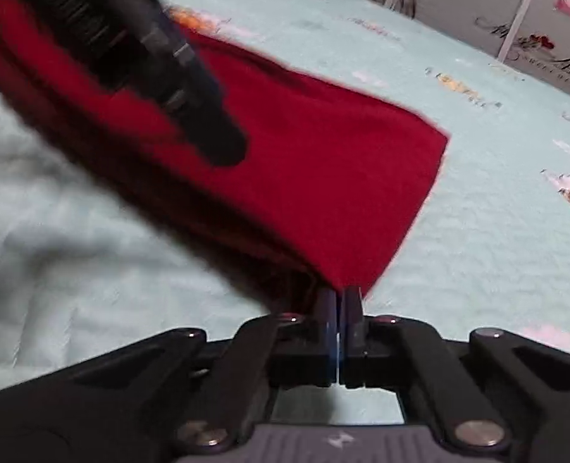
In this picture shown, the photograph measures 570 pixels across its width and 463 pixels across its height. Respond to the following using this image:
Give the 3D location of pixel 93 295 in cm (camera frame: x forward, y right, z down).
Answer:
(16.3, -7.1, 2.4)

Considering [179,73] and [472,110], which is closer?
[179,73]

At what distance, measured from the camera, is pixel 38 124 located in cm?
23.8

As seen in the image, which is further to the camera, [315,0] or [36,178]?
[315,0]

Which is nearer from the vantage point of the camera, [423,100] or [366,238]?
[366,238]

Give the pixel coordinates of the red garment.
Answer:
(329, 176)

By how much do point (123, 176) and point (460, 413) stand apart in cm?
19.4

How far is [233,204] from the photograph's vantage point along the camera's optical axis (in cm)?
18.5

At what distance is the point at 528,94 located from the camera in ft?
3.250

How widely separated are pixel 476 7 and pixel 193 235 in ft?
8.354

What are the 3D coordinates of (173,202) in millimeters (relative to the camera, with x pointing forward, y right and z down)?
(210, -51, -12)

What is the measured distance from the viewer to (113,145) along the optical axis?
0.742ft

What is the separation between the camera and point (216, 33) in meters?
0.519

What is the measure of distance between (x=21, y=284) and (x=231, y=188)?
3.71 inches

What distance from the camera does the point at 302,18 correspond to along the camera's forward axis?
786 millimetres

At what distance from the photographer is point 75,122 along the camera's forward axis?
233 millimetres

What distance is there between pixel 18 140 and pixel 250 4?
0.651m

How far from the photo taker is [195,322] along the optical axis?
171mm
